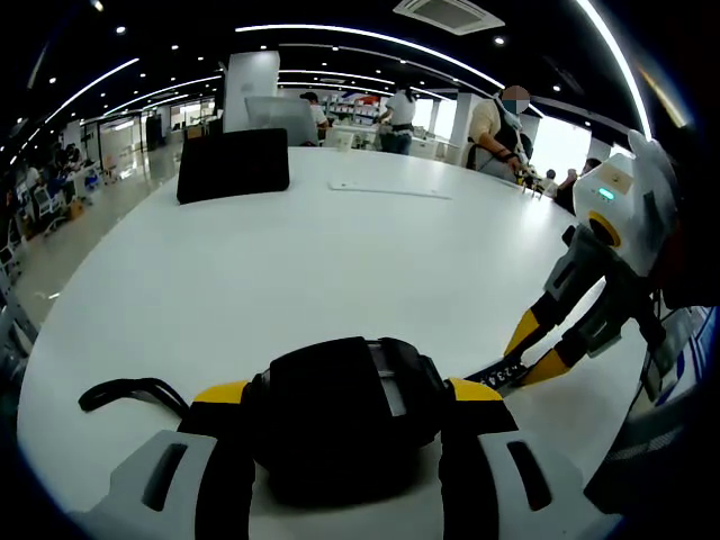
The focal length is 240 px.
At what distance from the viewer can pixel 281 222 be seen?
32.5cm

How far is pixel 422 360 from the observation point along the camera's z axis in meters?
0.084

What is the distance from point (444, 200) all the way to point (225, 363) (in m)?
0.539

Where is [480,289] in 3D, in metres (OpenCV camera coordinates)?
(0.152, 0.019, 0.261)

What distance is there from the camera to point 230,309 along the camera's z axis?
188 mm

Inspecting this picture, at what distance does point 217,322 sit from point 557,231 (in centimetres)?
90.4

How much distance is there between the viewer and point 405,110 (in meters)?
2.107

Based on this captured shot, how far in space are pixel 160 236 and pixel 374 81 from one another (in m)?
6.627

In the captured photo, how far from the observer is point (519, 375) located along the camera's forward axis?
0.151 metres

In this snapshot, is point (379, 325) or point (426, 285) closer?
point (379, 325)

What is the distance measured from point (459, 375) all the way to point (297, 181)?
1.581ft

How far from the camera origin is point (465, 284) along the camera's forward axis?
0.869 feet

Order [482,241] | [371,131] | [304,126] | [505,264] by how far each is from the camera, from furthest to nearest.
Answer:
[371,131]
[304,126]
[482,241]
[505,264]

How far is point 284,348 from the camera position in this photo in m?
0.169

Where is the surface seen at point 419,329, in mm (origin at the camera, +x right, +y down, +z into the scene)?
(56, 49, 202)

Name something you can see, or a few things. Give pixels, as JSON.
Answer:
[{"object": "black strap", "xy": [96, 394]}]

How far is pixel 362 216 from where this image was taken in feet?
1.221

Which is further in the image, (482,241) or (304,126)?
(304,126)
